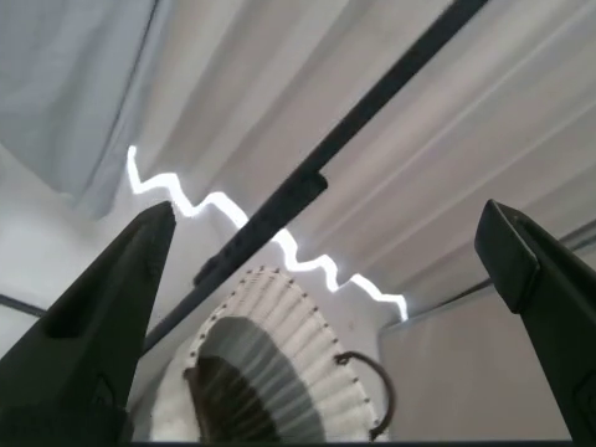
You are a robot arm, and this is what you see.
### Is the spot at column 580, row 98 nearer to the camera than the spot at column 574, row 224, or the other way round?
the spot at column 580, row 98

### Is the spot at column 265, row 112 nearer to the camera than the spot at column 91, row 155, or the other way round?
the spot at column 91, row 155

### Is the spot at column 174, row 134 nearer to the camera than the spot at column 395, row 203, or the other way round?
the spot at column 174, row 134

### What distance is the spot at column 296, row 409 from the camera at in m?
0.850 m

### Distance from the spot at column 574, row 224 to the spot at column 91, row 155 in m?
1.360 m

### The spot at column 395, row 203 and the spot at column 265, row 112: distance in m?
0.505 m

